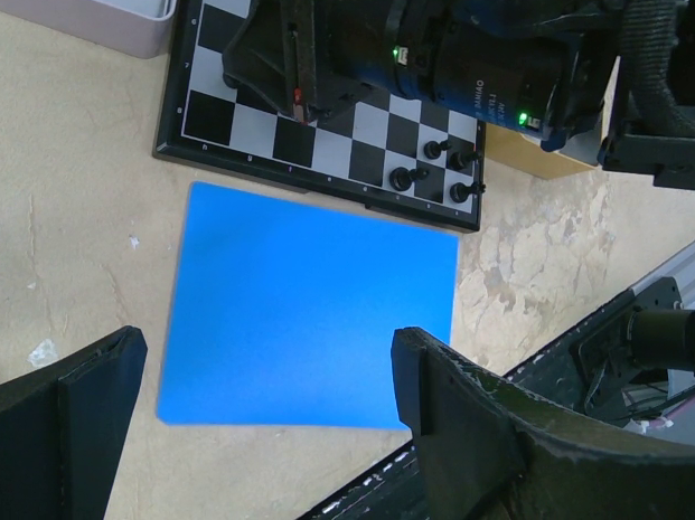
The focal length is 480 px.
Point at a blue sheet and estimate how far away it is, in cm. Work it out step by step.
Location: (307, 279)
Endpoints: (294, 424), (328, 211)
Span in the image = √((328 − 294)² + (424 − 211)²) = 216 px
Real span ≈ 15.8 cm
Distance from the camera = focal length × real span ÷ span in the image = 480 × 15.8 ÷ 216 = 35.1 cm
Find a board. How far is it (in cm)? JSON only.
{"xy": [332, 157], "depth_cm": 35.9}
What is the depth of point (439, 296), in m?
0.398
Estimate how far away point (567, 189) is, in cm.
50.5
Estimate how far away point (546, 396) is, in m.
0.463
